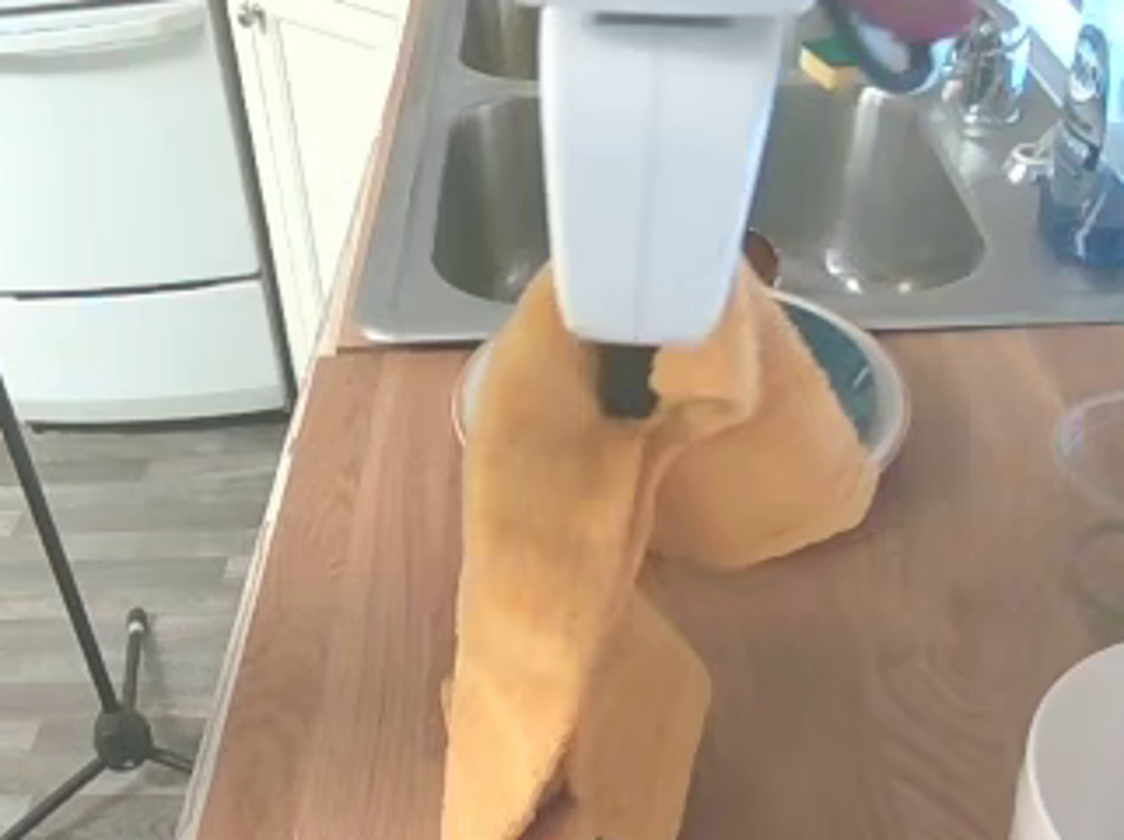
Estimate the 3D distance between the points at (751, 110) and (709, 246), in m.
0.032
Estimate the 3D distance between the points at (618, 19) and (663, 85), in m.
0.019
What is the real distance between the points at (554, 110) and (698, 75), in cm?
3.1
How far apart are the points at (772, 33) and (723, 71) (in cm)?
1.4
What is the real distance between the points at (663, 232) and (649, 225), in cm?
0.4
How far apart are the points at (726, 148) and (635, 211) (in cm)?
2.4
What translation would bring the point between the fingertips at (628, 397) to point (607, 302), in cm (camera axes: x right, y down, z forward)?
-2.8, -2.9, -14.3
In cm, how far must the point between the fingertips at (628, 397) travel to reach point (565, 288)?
15.1
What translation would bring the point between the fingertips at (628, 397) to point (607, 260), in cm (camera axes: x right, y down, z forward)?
-2.9, -3.8, -14.9
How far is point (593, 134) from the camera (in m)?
0.298
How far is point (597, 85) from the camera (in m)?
0.295
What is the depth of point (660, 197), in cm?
30.2
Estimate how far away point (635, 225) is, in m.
0.306
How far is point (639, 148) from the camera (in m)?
0.297
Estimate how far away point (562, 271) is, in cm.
31.6
